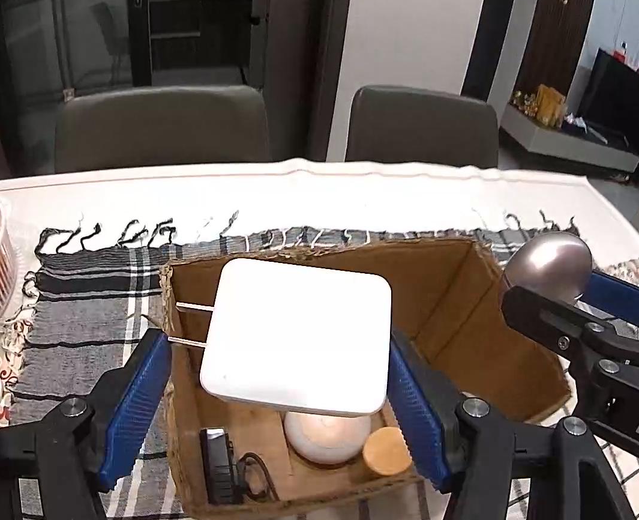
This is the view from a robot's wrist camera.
[request] how far away is the spot at pixel 262,491 from the camera in this shot
[reply] The spot at pixel 262,491 sits about 9.5 inches away.
[request] Taking depth into account, what's the distance between the spot at pixel 262,491 and the spot at pixel 426,53?
[reply] The distance is about 61.0 inches.
[request] What is the distance between the camera and the spot at pixel 338,441?
[reply] It's about 10.3 inches away.
[request] What is the direct line distance between the spot at pixel 335,34 and the spot at pixel 338,441?
[reply] ~52.3 inches
